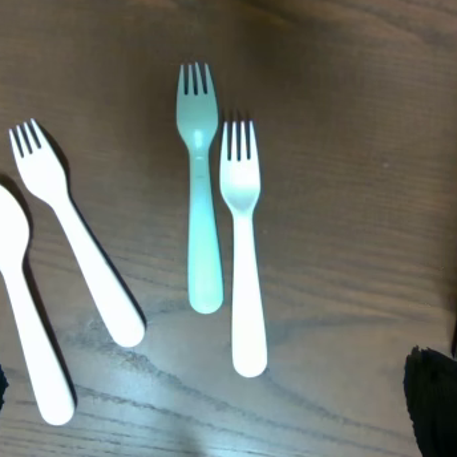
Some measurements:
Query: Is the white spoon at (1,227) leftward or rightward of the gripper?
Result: Left.
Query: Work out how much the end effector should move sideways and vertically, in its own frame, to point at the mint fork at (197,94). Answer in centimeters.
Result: 0.1 centimeters to the left, 2.3 centimeters up.
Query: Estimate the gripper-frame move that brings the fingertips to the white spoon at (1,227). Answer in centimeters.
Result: 12.5 centimeters to the left, 5.2 centimeters down, 17.2 centimeters forward.
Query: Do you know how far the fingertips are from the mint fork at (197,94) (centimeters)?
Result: Approximately 21.1 centimeters.
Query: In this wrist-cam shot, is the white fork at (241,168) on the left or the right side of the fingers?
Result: Right.
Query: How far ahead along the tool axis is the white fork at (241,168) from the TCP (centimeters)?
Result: Approximately 19.1 centimeters.
